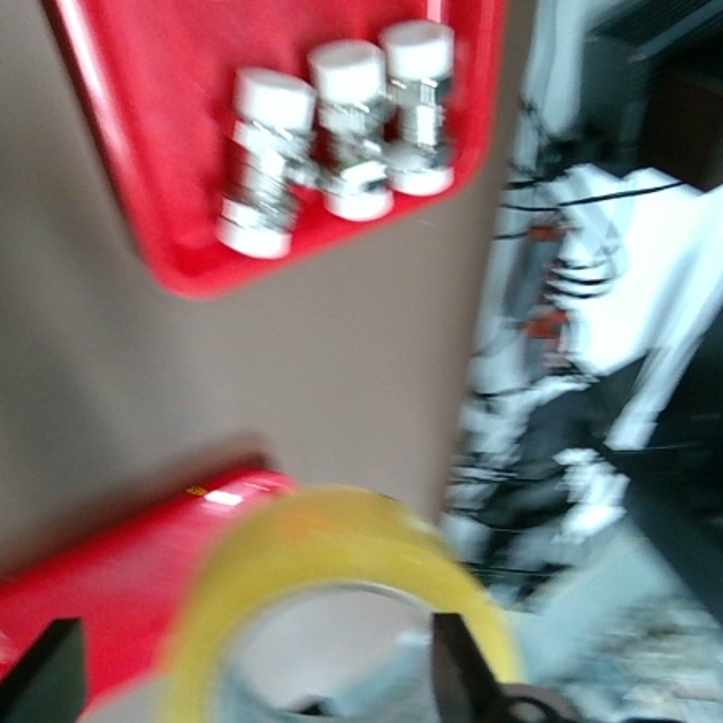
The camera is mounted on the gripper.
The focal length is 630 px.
TCP lateral offset to the tape at (330, 536) - right by 2 cm
end effector tip to the plain red tray at (154, 63) distance - 30 cm
forward fingertip travel left to the tape at (330, 536) - 4 cm
